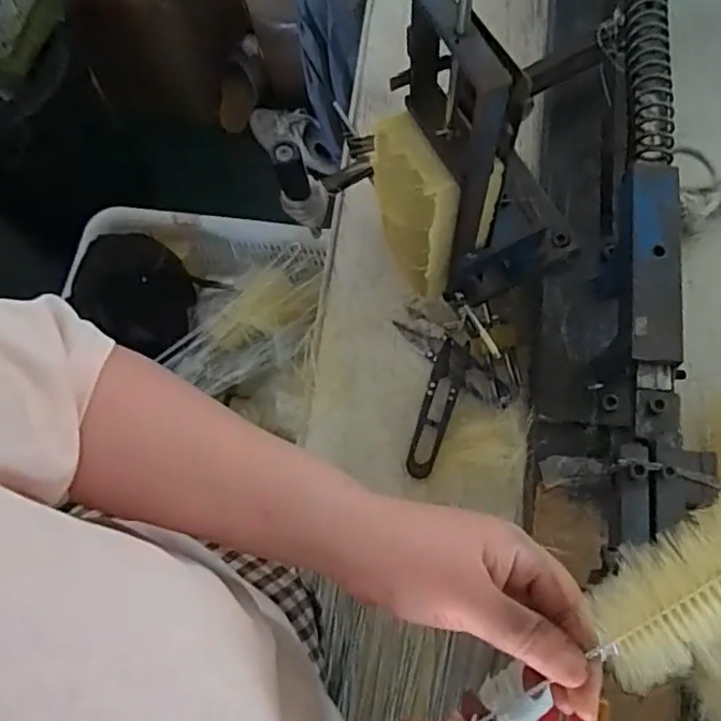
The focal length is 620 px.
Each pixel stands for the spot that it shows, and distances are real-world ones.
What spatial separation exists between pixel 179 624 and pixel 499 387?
0.319 metres

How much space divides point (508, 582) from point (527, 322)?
0.913 feet

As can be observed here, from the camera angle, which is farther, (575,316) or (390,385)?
(390,385)

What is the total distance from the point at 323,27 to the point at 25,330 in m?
1.172

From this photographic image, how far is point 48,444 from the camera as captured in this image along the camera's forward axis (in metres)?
0.296

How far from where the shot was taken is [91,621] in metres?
0.209

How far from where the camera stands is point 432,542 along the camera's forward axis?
0.851 ft

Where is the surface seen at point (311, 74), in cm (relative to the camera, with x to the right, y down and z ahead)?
(-9.5, -60.5, 139.3)

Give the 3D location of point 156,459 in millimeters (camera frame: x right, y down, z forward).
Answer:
(-97, 49, 311)

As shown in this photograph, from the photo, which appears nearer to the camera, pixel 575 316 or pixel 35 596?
pixel 35 596

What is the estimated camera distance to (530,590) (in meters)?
0.258

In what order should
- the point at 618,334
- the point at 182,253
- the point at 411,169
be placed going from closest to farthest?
the point at 411,169 < the point at 618,334 < the point at 182,253

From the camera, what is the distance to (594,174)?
502 millimetres

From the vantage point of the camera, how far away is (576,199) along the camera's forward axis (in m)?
0.500

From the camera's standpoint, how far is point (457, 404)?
49.0cm

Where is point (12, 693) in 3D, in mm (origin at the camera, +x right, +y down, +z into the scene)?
(-97, 95, 182)

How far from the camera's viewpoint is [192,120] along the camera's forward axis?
5.183ft

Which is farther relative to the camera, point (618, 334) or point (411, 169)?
point (618, 334)

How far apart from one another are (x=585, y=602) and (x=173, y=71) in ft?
5.000

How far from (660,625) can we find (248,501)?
0.188 metres

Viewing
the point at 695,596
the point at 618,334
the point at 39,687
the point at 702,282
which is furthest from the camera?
the point at 702,282

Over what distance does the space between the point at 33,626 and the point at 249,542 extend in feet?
0.404

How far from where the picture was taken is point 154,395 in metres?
0.330
